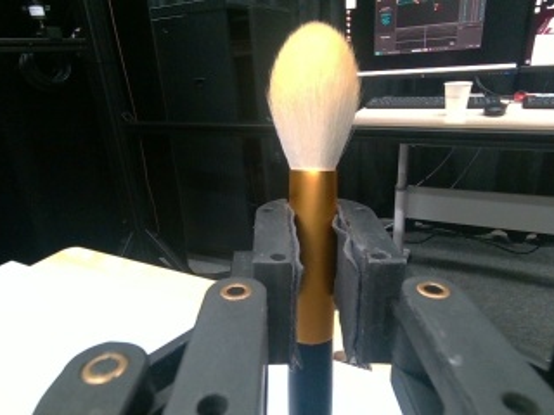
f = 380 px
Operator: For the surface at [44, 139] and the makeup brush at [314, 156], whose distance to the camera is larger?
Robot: The surface at [44, 139]
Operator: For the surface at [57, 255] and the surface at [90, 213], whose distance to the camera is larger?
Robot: The surface at [90, 213]
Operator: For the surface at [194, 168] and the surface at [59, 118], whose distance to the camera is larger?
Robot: The surface at [194, 168]
